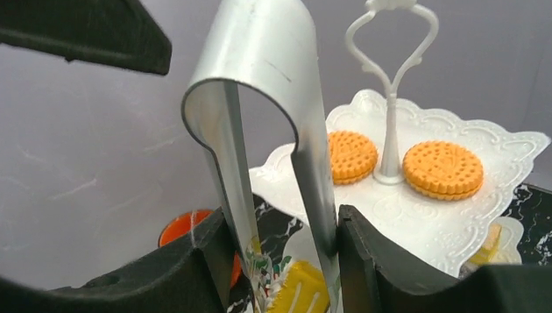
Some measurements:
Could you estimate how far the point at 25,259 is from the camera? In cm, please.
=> 48.7
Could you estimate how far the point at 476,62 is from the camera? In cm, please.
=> 54.7
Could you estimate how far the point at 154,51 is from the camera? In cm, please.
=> 13.4
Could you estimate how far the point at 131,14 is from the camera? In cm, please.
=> 12.8
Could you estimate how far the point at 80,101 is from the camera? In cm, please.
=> 48.1
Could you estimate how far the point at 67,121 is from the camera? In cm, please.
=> 47.8
